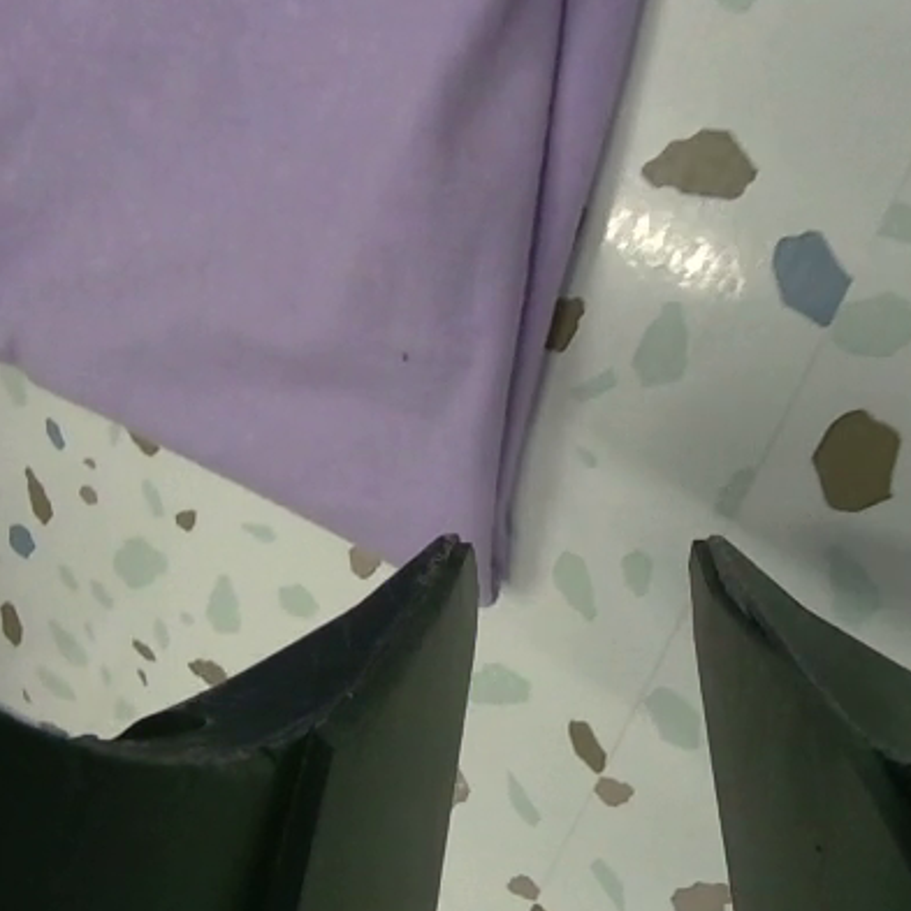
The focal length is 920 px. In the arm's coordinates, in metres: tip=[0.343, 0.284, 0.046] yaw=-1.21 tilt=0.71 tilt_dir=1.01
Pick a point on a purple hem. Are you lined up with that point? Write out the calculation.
Purple hem: at (249, 179)
Where the gripper would land if lowered vertically: (662, 488)
Gap right in the image ~ -0.094 m
Gap up in the image ~ 0.057 m
Image right, in the arm's axes = (cos(yaw), sin(yaw)) = (cos(-1.21), sin(-1.21)) = (0.353, -0.936)
Image up, in the arm's axes = (-sin(yaw), cos(yaw)) = (0.936, 0.353)
Move = gap right * image right + gap up * image up = -0.094 * (0.353, -0.936) + 0.057 * (0.936, 0.353) = (0.020, 0.108) m
New position = tip + move = (0.343, 0.284) + (0.020, 0.108) = (0.363, 0.392) m
Distance to move = sqrt(0.020**2 + 0.108**2) = 0.110 m
Lined up (within 0.02 m)? 0.110 >= 0.02, so no
